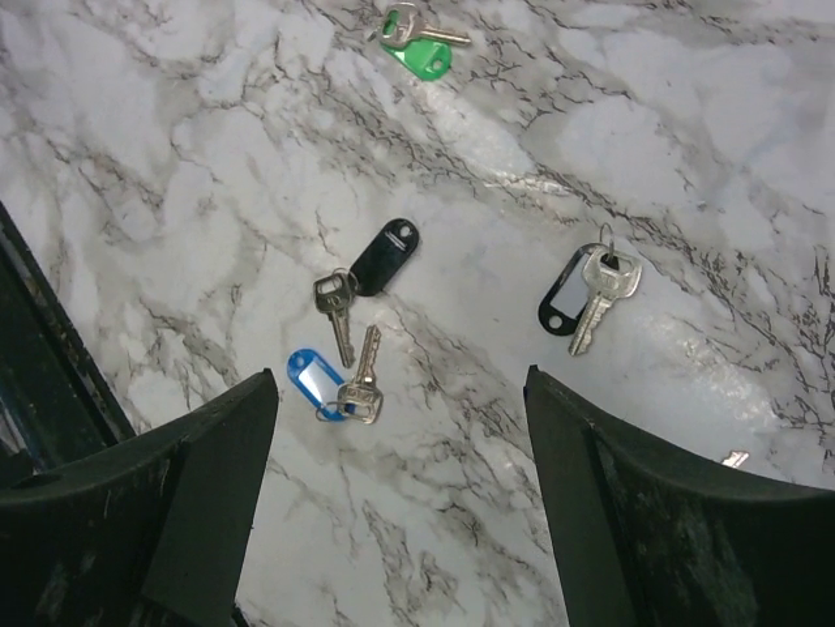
the small black-tagged key at pixel [395, 242] longest dimension (m):
0.05
depth reading for the small black-tagged key at pixel [395, 242] (m):
0.28
